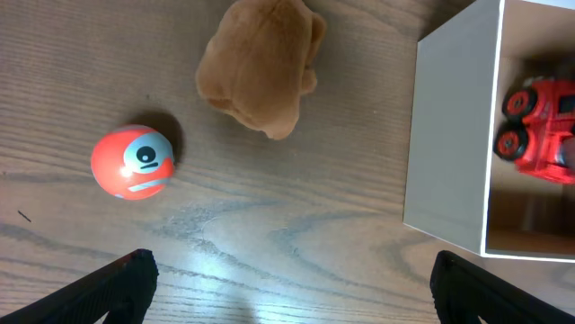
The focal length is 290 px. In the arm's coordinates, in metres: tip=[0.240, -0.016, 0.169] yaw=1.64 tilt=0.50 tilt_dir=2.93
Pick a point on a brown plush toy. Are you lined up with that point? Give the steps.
Brown plush toy: pixel (256, 75)
Where the gripper would land: (260, 201)
Offset right in the picture ≈ -0.007 m
Offset up in the picture ≈ 0.096 m
Picture right, in the arm's axes = (cos(yaw), sin(yaw)) = (cos(1.64), sin(1.64)) = (-0.069, 0.998)
Picture up, in the arm's axes = (-sin(yaw), cos(yaw)) = (-0.998, -0.069)
Move = offset right × picture right + offset up × picture up = -0.007 × (-0.069, 0.998) + 0.096 × (-0.998, -0.069) = (-0.095, -0.014) m
Target = tip + move = (0.240, -0.016) + (-0.095, -0.014) = (0.145, -0.030) m
Distance to move = √((-0.095)² + (-0.014)²) = 0.096 m
Lined up (within 0.02 m)? 0.096 ≥ 0.02, so no
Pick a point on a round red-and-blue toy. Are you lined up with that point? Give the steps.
Round red-and-blue toy: pixel (132, 153)
Where the gripper would land: (260, 201)
Offset right in the picture ≈ -0.094 m
Offset up in the picture ≈ 0.041 m
Picture right, in the arm's axes = (cos(yaw), sin(yaw)) = (cos(1.64), sin(1.64)) = (-0.069, 0.998)
Picture up, in the arm's axes = (-sin(yaw), cos(yaw)) = (-0.998, -0.069)
Move = offset right × picture right + offset up × picture up = -0.094 × (-0.069, 0.998) + 0.041 × (-0.998, -0.069) = (-0.034, -0.097) m
Target = tip + move = (0.240, -0.016) + (-0.034, -0.097) = (0.206, -0.113) m
Distance to move = √((-0.034)² + (-0.097)²) = 0.103 m
Lined up (within 0.02 m)? 0.103 ≥ 0.02, so no
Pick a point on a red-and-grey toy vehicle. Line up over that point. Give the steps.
Red-and-grey toy vehicle: pixel (535, 130)
Where the gripper would land: (260, 201)
Offset right in the picture ≈ 0.253 m
Offset up in the picture ≈ 0.069 m
Picture right, in the arm's axes = (cos(yaw), sin(yaw)) = (cos(1.64), sin(1.64)) = (-0.069, 0.998)
Picture up, in the arm's axes = (-sin(yaw), cos(yaw)) = (-0.998, -0.069)
Move = offset right × picture right + offset up × picture up = 0.253 × (-0.069, 0.998) + 0.069 × (-0.998, -0.069) = (-0.086, 0.248) m
Target = tip + move = (0.240, -0.016) + (-0.086, 0.248) = (0.154, 0.232) m
Distance to move = √((-0.086)² + 0.248²) = 0.262 m
Lined up to begin with (within 0.02 m)? 0.262 ≥ 0.02, so no
